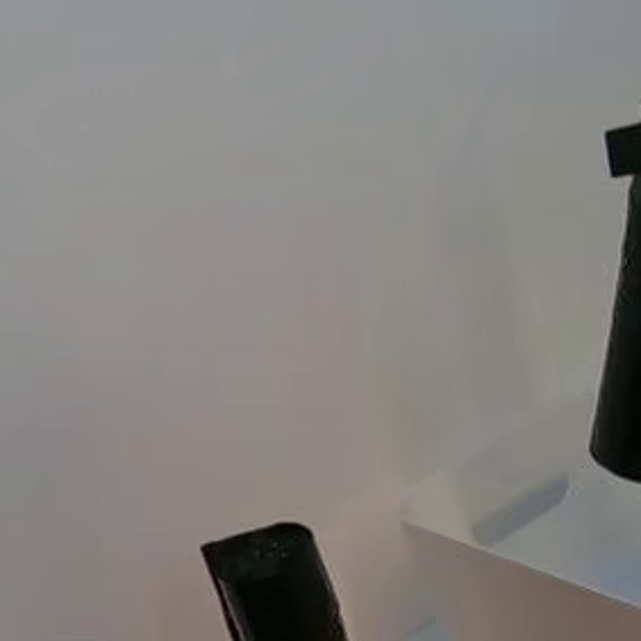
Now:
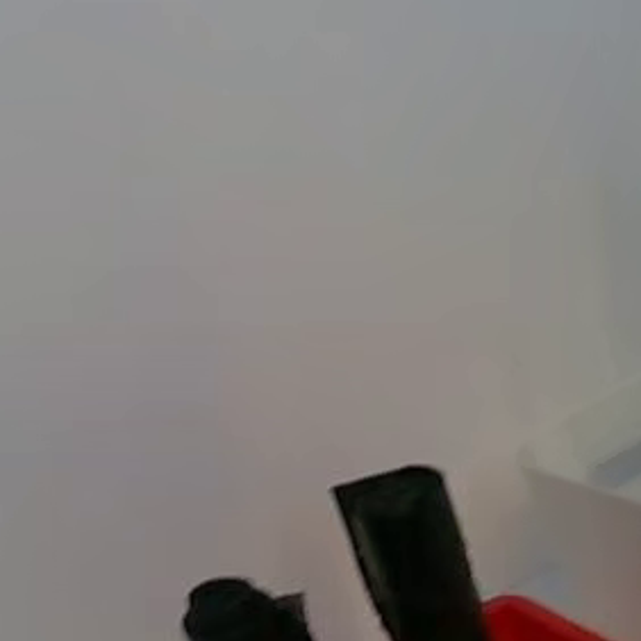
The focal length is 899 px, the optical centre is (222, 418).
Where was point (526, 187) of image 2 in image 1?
[409, 242]
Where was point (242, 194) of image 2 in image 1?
[119, 240]
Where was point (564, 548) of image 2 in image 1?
[444, 607]
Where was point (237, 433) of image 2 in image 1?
[111, 486]
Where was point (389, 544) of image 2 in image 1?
[258, 606]
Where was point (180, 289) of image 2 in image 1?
[52, 336]
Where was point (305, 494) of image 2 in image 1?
[183, 550]
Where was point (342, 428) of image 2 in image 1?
[222, 482]
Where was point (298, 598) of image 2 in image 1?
out of view
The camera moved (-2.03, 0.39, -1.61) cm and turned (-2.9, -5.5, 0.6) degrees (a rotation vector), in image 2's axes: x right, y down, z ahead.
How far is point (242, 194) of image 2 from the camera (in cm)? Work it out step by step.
Same point in image 1: (119, 240)
Lens distortion: small
Corrected for the turn = (119, 240) rotated by (2.9, 5.5, -0.6) degrees = (203, 194)
Parallax in x = 203 - 242 = -39 px
Pixels from centre = 203 - 222 = -19 px
Depth = (focal length · move right - pixels from centre · move ahead) / parallax = (899 · (-2.03) - (-19) · (-1.61)) / (-39) = (-1824.97 - 30.59) / (-39) = -1855.56 / (-39) = 47.6 cm
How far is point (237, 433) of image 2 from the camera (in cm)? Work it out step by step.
Same point in image 1: (111, 486)
Lens distortion: small
Corrected for the turn = (111, 486) rotated by (2.9, 5.5, -0.6) degrees = (199, 441)
Parallax in x = 199 - 237 = -38 px
Pixels from centre = 199 - 222 = -23 px
Depth = (focal length · move right - pixels from centre · move ahead) / parallax = (899 · (-2.03) - (-23) · (-1.61)) / (-38) = (-1824.97 - 37.03) / (-38) = -1862 / (-38) = 49.0 cm
